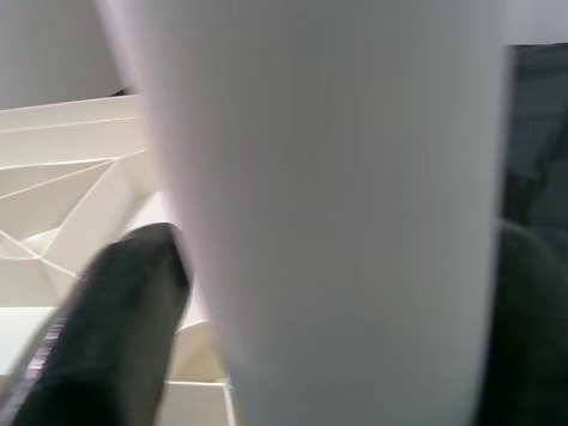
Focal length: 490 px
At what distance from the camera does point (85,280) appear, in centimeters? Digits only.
7.1
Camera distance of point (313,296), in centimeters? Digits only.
5.5
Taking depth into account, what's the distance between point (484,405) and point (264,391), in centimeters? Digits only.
2.8
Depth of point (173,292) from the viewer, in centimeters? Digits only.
7.9
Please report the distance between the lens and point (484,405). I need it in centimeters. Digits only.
6.4
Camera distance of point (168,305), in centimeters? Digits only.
7.6
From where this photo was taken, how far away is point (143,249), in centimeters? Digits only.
7.7
